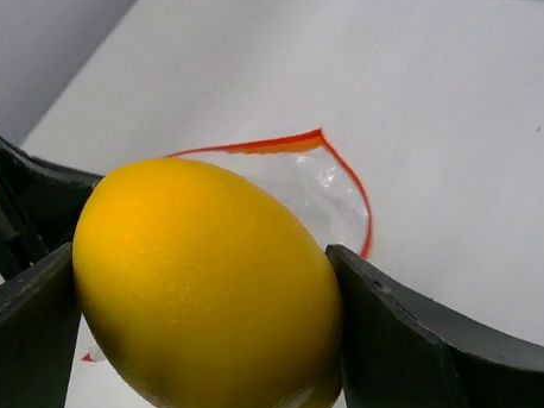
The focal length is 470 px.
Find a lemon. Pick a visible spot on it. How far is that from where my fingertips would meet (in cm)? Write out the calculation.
Where the fingertips would meet: at (208, 254), depth ≈ 14.9 cm
Lemon: at (208, 290), depth ≈ 10.5 cm
Ahead = object depth - fingertip depth = 10.5 - 14.9 = -4.4 cm
Right of the fingertips ≈ 0.1 cm
Down from the fingertips ≈ 0.2 cm
Straight-line distance = √(ahead² + right² + down²) = √((-4.4)² + 0.1² + 0.2²) = 4.4 cm
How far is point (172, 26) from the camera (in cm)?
73.9
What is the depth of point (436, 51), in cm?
55.7
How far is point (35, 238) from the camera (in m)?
0.248
